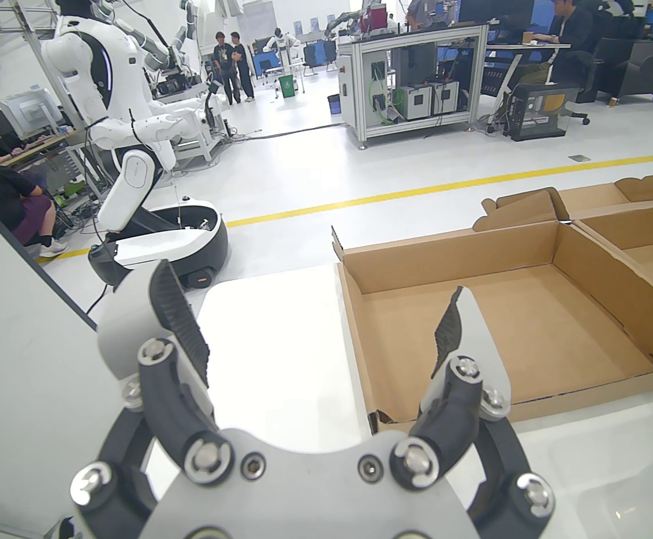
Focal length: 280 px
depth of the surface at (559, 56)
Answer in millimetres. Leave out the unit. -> 2504
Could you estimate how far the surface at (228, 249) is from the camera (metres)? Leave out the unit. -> 1.859
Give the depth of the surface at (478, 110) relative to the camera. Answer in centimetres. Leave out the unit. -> 309.8
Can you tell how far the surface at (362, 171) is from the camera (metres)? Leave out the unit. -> 2.493
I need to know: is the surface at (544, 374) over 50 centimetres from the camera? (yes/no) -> No
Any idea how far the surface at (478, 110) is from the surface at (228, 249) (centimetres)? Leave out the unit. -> 313.3
